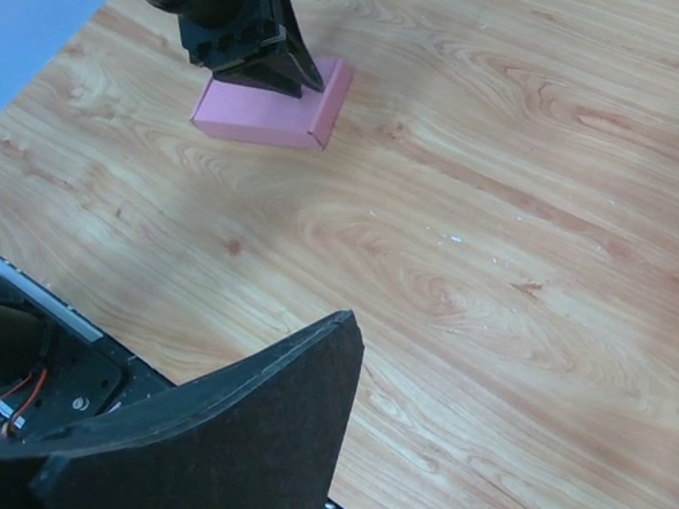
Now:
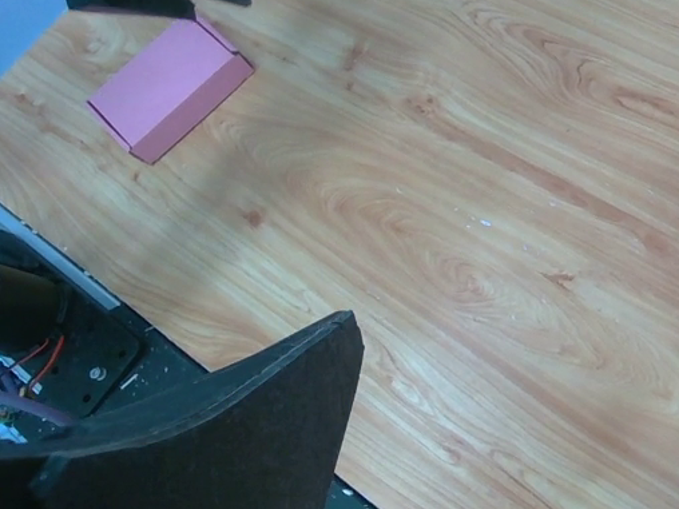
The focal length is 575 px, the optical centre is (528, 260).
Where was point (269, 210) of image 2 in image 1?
[248, 238]
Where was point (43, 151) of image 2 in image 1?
[27, 193]
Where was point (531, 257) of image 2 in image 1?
[500, 269]
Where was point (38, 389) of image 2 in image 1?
[20, 423]
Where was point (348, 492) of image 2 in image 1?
[329, 506]
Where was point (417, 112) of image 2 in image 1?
[388, 139]
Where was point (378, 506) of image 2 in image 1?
out of view
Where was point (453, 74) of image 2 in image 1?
[422, 101]
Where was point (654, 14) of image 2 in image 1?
[608, 37]
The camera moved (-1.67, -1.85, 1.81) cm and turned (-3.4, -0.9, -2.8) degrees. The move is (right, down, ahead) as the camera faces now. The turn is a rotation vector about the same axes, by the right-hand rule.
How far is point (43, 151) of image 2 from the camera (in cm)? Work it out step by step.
In image 1: (27, 193)
Lens distortion: too large to triangulate
Depth by eye ≈ 53.2 cm
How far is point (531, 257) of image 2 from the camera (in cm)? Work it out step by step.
In image 1: (500, 269)
Lens distortion: small
Without the rotation = (500, 269) rotated by (3.4, 0.9, 2.8) degrees = (509, 234)
Shift in y = 234 - 257 = -23 px
Pixels from centre = 234 - 260 = -26 px
Depth = (focal length · move down - pixels from centre · move ahead) / shift = (575 · (-1.85) - (-26) · 1.81) / (-23) = (-1063.75 - (-47.06)) / (-23) = -1016.69 / (-23) = 44.2 cm
